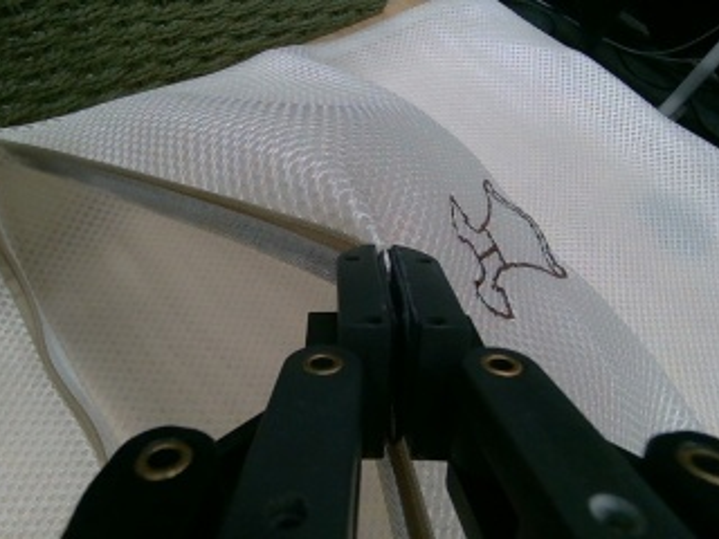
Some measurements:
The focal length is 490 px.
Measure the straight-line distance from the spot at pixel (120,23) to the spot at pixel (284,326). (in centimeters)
about 17.4 centimeters
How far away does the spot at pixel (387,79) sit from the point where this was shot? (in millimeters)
about 330 millimeters
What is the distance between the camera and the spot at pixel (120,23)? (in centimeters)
about 24.0 centimeters
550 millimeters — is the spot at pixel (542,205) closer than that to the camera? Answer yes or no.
yes
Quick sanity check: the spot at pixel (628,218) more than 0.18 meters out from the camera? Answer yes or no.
yes
